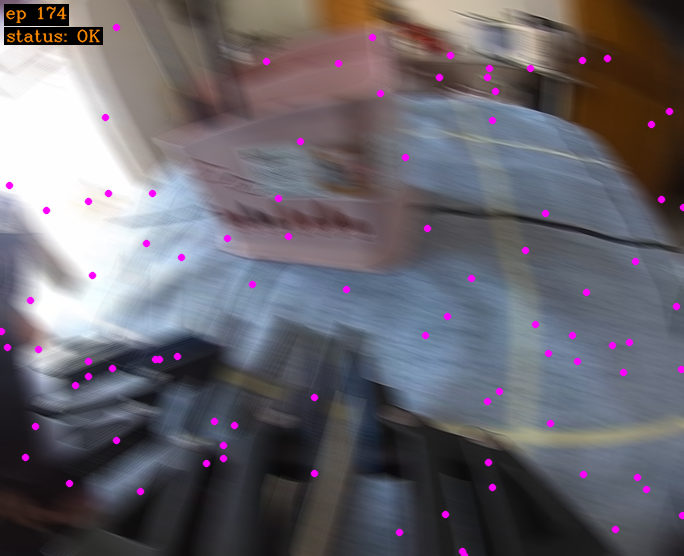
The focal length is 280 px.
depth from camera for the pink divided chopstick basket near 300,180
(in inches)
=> 5.6 inches
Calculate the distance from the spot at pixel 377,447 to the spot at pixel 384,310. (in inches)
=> 3.6 inches
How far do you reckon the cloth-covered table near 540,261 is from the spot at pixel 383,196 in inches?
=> 4.5 inches
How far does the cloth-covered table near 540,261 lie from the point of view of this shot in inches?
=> 5.9 inches
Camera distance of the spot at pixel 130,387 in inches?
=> 3.8 inches
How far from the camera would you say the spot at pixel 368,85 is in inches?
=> 4.8 inches
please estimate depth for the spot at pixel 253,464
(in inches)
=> 2.2 inches
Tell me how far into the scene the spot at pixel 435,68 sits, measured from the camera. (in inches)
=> 40.7 inches
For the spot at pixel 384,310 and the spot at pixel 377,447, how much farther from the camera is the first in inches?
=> 3.4 inches
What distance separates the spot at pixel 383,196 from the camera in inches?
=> 5.5 inches
